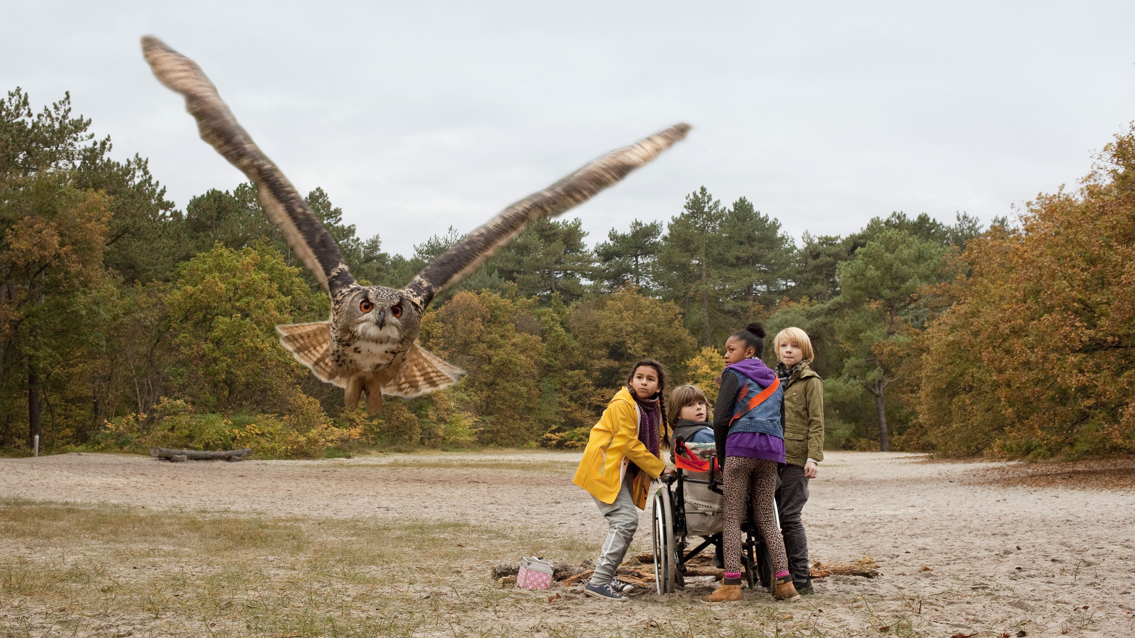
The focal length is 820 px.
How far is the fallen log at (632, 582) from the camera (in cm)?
611.7
